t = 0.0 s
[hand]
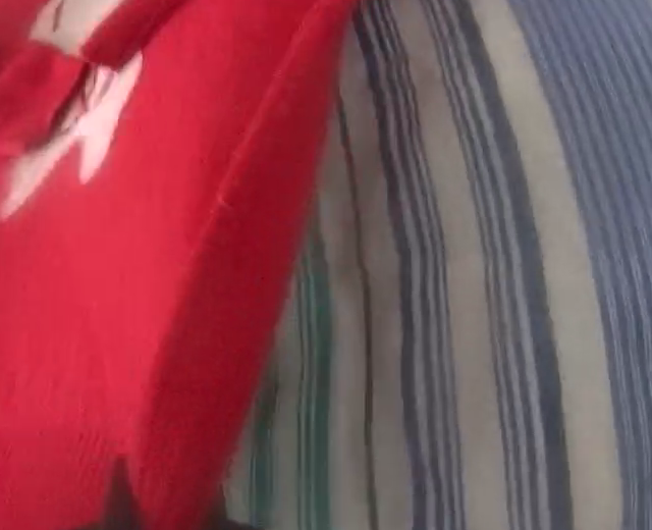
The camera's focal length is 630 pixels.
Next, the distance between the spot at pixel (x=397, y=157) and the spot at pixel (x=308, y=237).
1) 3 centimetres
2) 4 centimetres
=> 2
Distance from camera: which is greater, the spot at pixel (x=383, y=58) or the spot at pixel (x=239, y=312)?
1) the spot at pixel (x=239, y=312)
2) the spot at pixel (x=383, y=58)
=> 2
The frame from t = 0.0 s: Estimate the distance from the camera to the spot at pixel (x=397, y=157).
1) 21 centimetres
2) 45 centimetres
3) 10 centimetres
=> 1
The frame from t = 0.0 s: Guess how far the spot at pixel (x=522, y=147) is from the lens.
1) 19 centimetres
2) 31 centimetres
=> 1
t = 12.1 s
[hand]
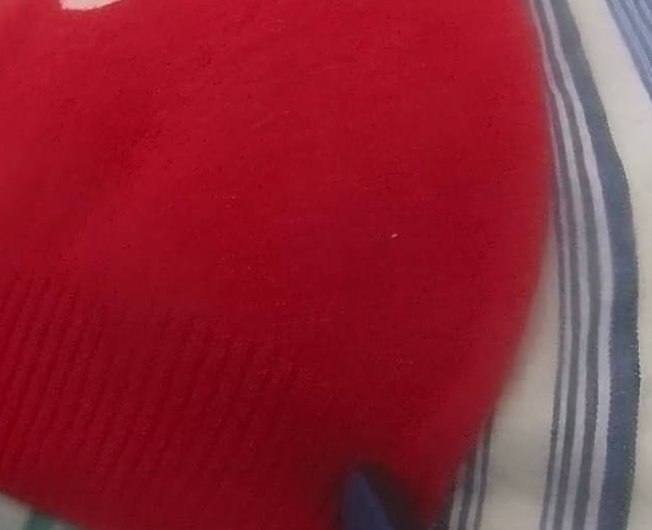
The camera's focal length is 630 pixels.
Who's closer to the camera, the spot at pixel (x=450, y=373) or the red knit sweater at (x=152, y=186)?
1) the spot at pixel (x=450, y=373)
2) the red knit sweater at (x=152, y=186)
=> 1
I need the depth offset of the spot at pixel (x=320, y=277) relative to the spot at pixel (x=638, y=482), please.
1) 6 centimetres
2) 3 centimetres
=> 2
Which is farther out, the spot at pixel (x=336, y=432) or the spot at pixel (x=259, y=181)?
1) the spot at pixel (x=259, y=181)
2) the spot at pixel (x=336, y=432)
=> 1
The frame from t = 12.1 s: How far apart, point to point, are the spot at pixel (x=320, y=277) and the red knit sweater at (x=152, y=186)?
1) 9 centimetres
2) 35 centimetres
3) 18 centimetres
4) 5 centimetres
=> 4
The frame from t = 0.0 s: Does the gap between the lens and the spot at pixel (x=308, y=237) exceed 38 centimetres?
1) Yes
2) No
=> 2
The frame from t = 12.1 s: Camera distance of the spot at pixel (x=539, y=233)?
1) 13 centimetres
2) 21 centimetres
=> 1
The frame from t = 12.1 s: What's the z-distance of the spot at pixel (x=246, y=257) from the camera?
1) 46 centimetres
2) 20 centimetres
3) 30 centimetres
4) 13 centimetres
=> 4
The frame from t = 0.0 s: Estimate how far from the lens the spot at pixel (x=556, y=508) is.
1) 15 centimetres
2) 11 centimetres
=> 1
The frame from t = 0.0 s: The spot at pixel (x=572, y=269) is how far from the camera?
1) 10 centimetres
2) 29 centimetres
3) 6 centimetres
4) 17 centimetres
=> 4
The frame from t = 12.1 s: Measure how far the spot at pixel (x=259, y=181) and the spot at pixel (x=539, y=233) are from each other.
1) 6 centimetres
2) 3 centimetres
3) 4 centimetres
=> 1
